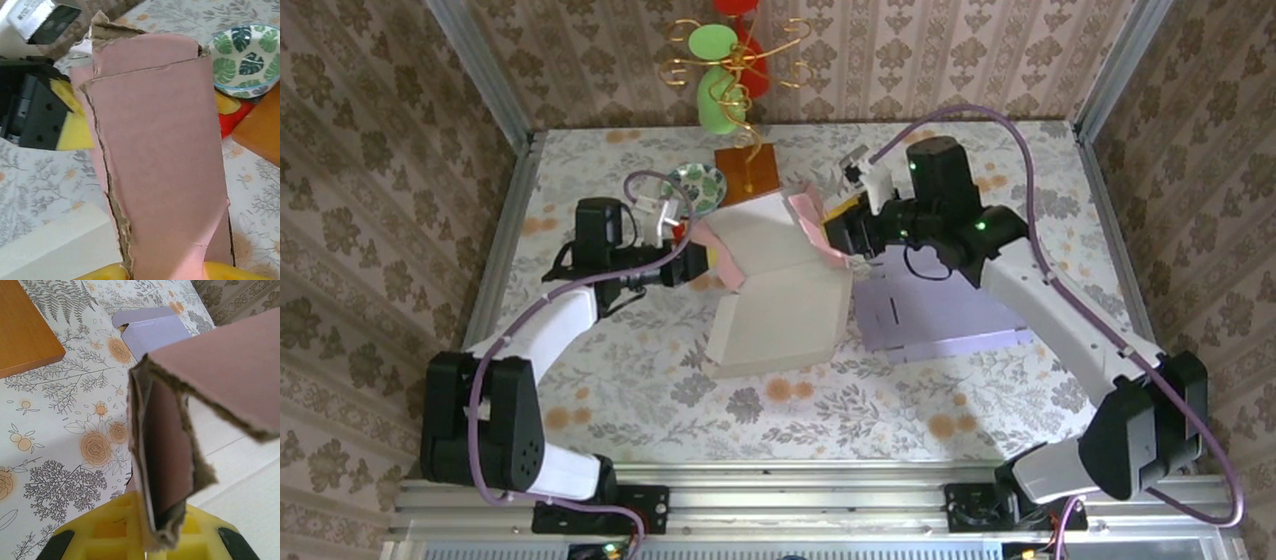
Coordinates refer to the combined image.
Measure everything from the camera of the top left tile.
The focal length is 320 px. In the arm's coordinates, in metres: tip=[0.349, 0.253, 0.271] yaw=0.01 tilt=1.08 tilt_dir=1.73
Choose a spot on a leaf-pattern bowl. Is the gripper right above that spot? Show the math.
Leaf-pattern bowl: pixel (252, 52)
Where the gripper would land: (166, 278)
Error right in the image ~ 0.077 m
Error up in the image ~ 0.364 m
Image right, in the arm's axes = (cos(yaw), sin(yaw)) = (cos(0.01), sin(0.01)) = (1.000, 0.010)
Image up, in the arm's axes = (-sin(yaw), cos(yaw)) = (-0.010, 1.000)
Move = error right * image right + error up * image up = 0.077 * (1.000, 0.010) + 0.364 * (-0.010, 1.000) = (0.073, 0.365) m
Target = tip + move = (0.349, 0.253) + (0.073, 0.365) = (0.422, 0.618) m
Length of the move = sqrt(0.073**2 + 0.365**2) = 0.372 m
Lined up (within 0.02 m)? 0.372 >= 0.02, so no
